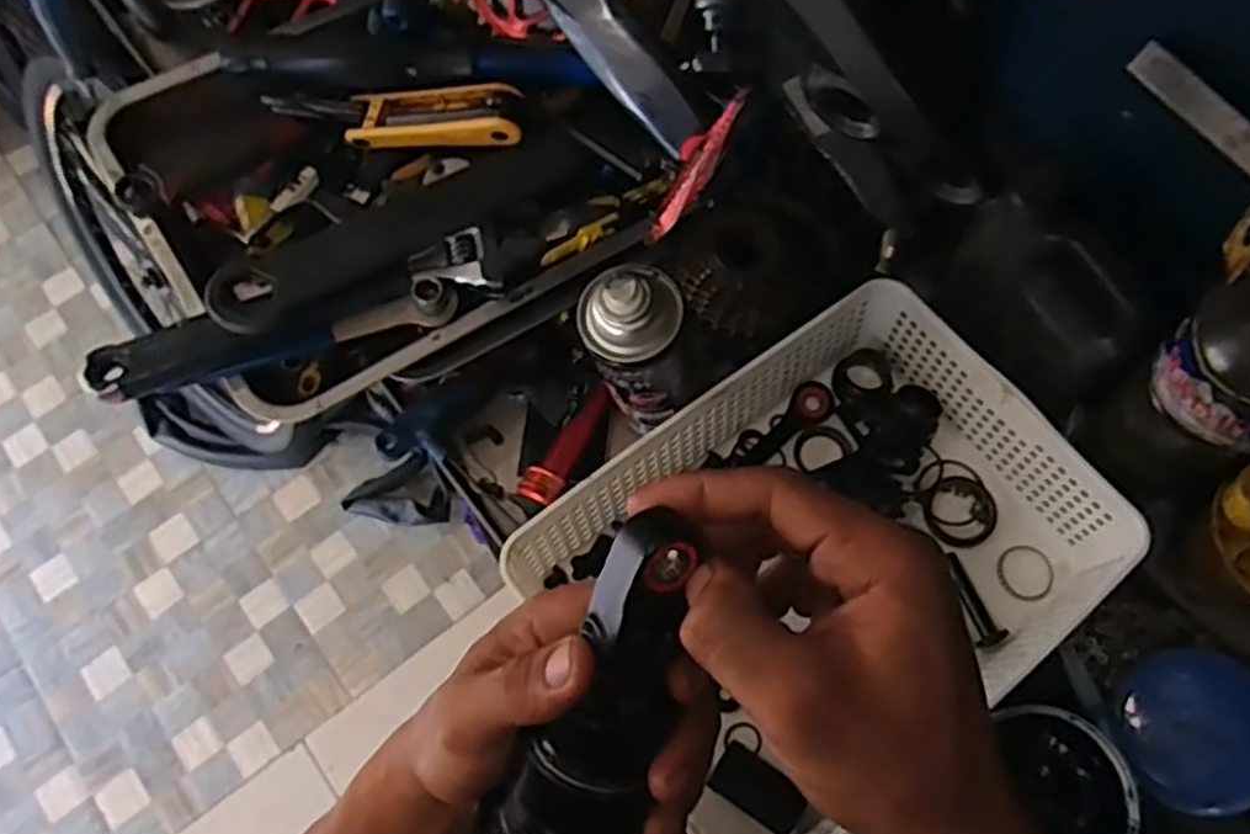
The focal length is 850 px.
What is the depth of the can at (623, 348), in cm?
52.9
